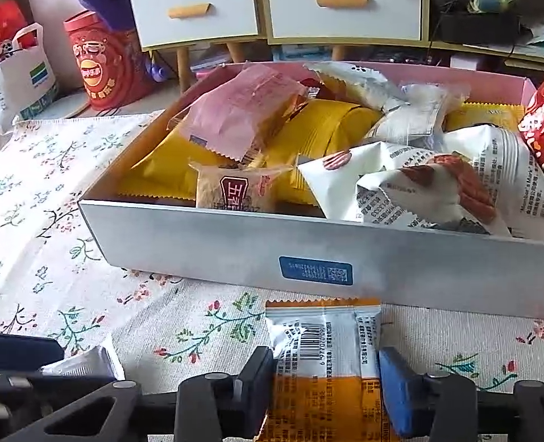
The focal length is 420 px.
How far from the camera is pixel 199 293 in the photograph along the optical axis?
0.207 meters

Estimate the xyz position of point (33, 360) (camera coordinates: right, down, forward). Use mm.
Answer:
(-113, 61, 167)

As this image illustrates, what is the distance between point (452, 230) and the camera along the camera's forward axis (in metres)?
0.150

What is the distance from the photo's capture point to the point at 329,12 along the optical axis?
903 mm

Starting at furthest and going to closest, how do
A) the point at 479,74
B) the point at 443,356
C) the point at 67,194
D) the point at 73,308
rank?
the point at 67,194, the point at 479,74, the point at 73,308, the point at 443,356

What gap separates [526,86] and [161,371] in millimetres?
304

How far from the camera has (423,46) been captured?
88.9 cm

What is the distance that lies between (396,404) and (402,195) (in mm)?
73

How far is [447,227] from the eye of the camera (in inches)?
5.91

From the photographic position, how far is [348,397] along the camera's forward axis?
0.398ft

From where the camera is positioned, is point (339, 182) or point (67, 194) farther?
point (67, 194)

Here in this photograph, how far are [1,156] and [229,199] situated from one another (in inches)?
14.97

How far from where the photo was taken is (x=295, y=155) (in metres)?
0.210

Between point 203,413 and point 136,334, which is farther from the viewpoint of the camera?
point 136,334

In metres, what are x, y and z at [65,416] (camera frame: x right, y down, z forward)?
(-0.044, 0.039, 0.074)

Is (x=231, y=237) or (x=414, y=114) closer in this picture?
(x=231, y=237)

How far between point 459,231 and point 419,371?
0.189 ft

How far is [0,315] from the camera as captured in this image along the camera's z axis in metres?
0.222

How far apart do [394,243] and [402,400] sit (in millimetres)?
77

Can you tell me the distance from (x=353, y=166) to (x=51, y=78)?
1.709m

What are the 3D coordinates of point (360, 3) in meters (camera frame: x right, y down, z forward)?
(0.185, -0.499, 0.856)

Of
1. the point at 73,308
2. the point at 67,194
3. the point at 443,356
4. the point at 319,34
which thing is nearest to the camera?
the point at 443,356

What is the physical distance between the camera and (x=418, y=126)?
0.210m
